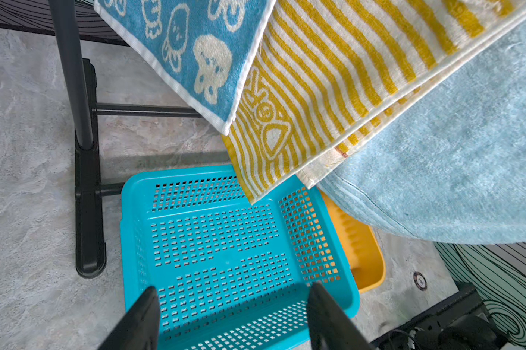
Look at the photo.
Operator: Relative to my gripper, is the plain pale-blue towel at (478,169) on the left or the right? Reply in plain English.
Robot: With respect to the fingers, the plain pale-blue towel at (478,169) is located on the right.
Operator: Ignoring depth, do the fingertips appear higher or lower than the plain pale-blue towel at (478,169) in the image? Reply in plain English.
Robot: In the image, the fingertips appear lower than the plain pale-blue towel at (478,169).
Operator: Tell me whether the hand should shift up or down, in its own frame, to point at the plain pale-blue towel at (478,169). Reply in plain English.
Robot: For pointing at the plain pale-blue towel at (478,169), the required vertical shift in the tool frame is down.
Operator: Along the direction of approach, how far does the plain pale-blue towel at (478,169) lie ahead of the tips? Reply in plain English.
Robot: In the gripper's forward direction, the gap from the tips to the plain pale-blue towel at (478,169) measures 132 mm.
